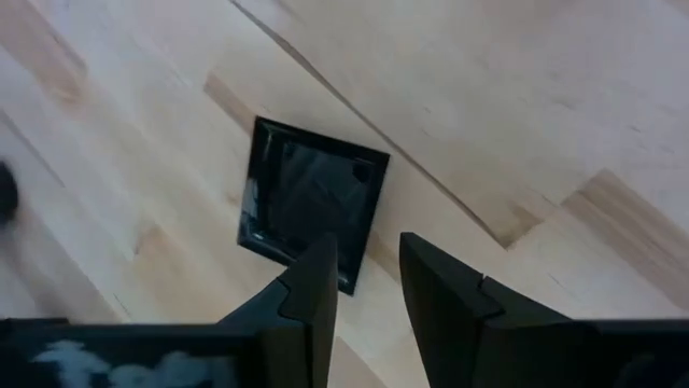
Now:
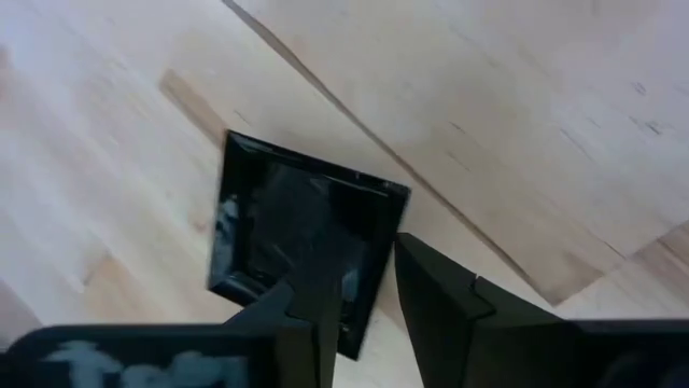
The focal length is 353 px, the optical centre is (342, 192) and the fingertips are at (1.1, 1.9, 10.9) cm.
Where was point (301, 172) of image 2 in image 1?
[311, 148]
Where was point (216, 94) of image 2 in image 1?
[247, 92]
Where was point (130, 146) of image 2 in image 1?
[179, 137]
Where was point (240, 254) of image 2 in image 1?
[263, 219]
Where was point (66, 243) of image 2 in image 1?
[122, 219]
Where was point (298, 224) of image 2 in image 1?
[309, 191]
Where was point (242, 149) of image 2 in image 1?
[268, 131]
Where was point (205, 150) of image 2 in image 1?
[237, 137]
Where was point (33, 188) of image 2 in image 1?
[99, 175]
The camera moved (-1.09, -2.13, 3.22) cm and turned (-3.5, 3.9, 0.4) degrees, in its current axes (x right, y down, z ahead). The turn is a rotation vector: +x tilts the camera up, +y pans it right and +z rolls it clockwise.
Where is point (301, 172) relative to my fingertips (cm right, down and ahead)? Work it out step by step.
Same point in image 1: (311, 148)
Lens distortion: small
With the camera's turn undone = (311, 148) rotated by (3.5, -3.9, -0.4) degrees = (286, 126)
Disparity in y = 126 - 172 = -46 px
Pixels from centre = 126 - 192 = -66 px
Depth = (focal length · move down - pixels from centre · move ahead) / disparity = (353 · (-2.13) - (-66) · 3.22) / (-46) = (-751.89 - (-212.52)) / (-46) = -539.37 / (-46) = 11.7 cm
Right of the camera = (x - centre x) · depth / focal length = (301 - 342) · 11.7 / 353 = -1.4 cm
Down from the camera = (y - centre y) · depth / focal length = (172 - 192) · 11.7 / 353 = -0.7 cm
Offset = (right, down, depth) - fingertips = (-1.4, -0.7, 11.7) - (1.1, 1.9, 10.9) = (-2.5, -2.6, 0.8) cm
Between the fingers? no
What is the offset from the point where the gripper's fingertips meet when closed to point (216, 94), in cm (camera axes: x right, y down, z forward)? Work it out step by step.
Same point in image 1: (247, 92)
Lens distortion: small
With the camera's turn undone = (247, 92) rotated by (3.5, -3.9, -0.4) degrees = (218, 67)
Disparity in y = 67 - 94 = -27 px
Pixels from centre = 67 - 192 = -125 px
Depth = (focal length · move down - pixels from centre · move ahead) / disparity = (353 · (-2.13) - (-125) · 3.22) / (-27) = (-751.89 - (-402.5)) / (-27) = -349.39 / (-27) = 12.9 cm
Right of the camera = (x - centre x) · depth / focal length = (216 - 342) · 12.9 / 353 = -4.6 cm
Down from the camera = (y - centre y) · depth / focal length = (94 - 192) · 12.9 / 353 = -3.6 cm
Offset = (right, down, depth) - fingertips = (-4.6, -3.6, 12.9) - (1.1, 1.9, 10.9) = (-5.7, -5.5, 2.0) cm
Between the fingers? no
